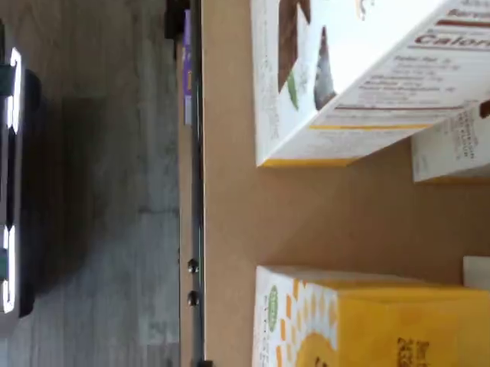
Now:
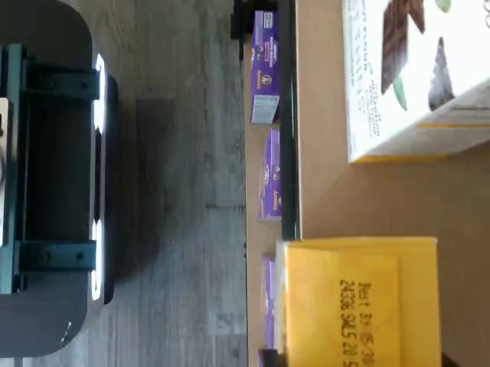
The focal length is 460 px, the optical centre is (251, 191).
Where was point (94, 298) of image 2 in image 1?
[6, 310]
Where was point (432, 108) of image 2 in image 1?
[318, 107]
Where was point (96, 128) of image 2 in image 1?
[10, 128]
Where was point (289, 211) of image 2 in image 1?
[197, 214]
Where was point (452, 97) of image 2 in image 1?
[334, 94]
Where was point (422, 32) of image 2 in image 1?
[308, 22]
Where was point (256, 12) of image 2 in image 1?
[186, 11]
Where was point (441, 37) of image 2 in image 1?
[324, 27]
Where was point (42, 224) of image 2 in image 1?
out of view
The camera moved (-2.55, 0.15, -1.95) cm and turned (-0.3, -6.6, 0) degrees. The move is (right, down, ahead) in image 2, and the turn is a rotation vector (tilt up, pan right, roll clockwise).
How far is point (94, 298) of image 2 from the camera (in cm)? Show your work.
In image 1: (6, 310)
Lens distortion: small
Corrected for the turn = (6, 310) rotated by (0.3, 6.6, 0) degrees = (71, 301)
Disparity in x = 71 - 94 = -23 px
Pixels from centre = 71 - 251 = -180 px
Depth = (focal length * move right - pixels from centre * move ahead) / disparity = (460 * (-2.55) - (-180) * (-1.95)) / (-23) = (-1173 - 351) / (-23) = -1524 / (-23) = 66.3 cm
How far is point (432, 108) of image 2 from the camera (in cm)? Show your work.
In image 1: (318, 107)
Lens distortion: small
Corrected for the turn = (318, 107) rotated by (0.3, 6.6, 0) degrees = (373, 102)
Disparity in x = 373 - 432 = -59 px
Pixels from centre = 373 - 251 = 122 px
Depth = (focal length * move right - pixels from centre * move ahead) / disparity = (460 * (-2.55) - 122 * (-1.95)) / (-59) = (-1173 - (-237.9)) / (-59) = -935.1 / (-59) = 15.8 cm
